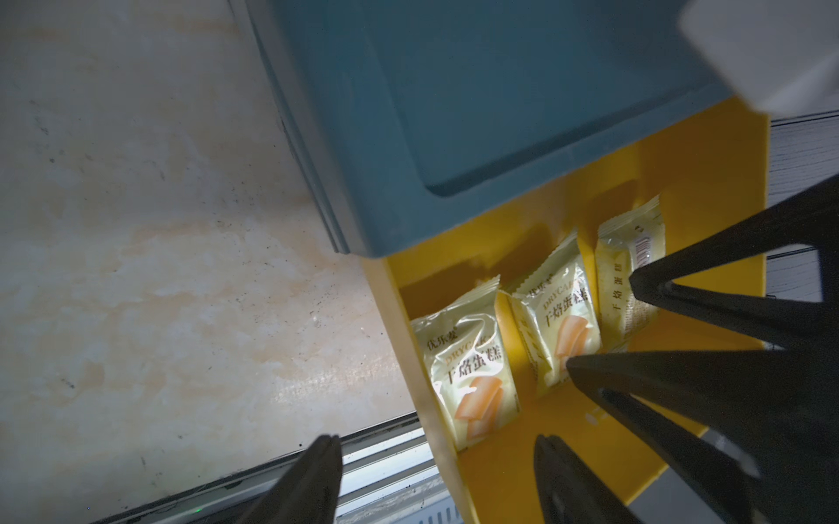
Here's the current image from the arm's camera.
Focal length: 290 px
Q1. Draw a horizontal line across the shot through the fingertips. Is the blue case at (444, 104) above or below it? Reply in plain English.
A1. In the shot, the blue case at (444, 104) is above the fingertips.

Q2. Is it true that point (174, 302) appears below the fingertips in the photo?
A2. No.

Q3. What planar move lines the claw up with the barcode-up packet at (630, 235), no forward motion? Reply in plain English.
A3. 116 mm to the right and 32 mm up, roughly.

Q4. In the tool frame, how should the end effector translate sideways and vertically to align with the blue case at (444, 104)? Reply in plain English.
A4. The sideways and vertical offset from the gripper's axis to the blue case at (444, 104) is 4 mm to the right and 90 mm up.

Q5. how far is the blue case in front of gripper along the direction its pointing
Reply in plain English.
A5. The blue case is 13 mm ahead.

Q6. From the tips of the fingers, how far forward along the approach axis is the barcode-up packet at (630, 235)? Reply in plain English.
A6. Still 97 mm.

